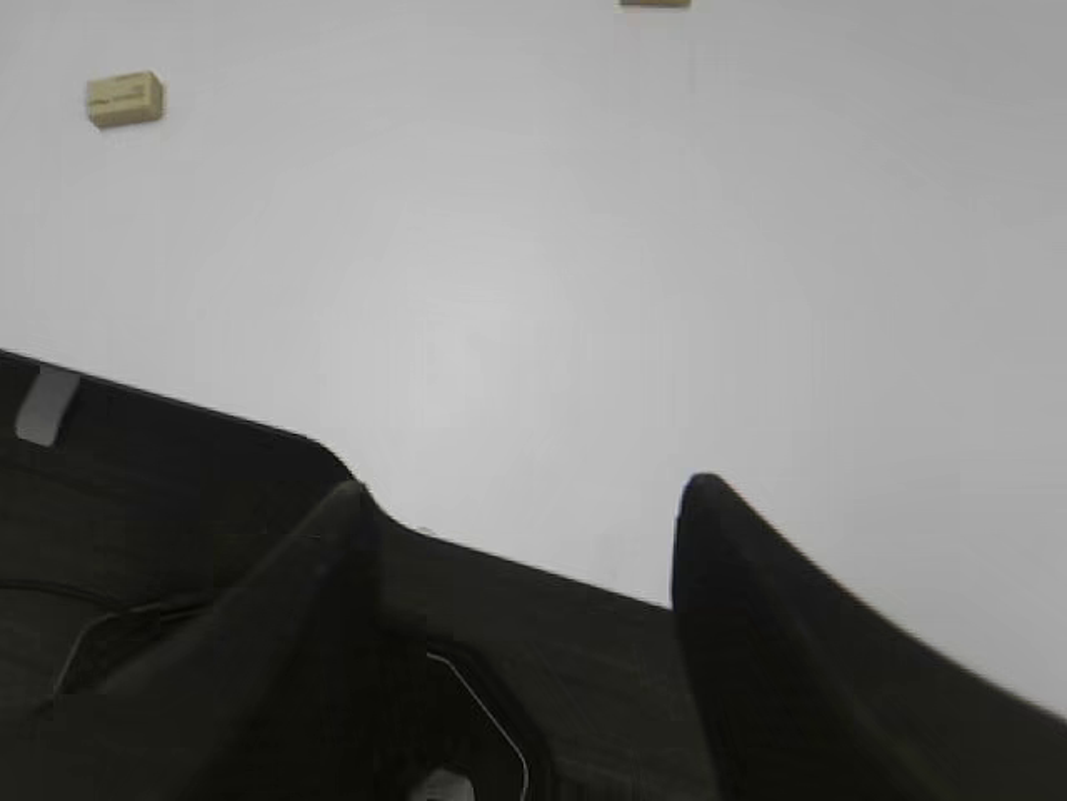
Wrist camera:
Question: Can you estimate how long the yellow eraser at (x=124, y=99) is? Reply in plain English.
Answer: Approximately 3.5 cm.

Question: Tell me how wide the yellow eraser at (x=124, y=99) is. Reply in plain English.
Answer: I'd put it at 2.4 cm.

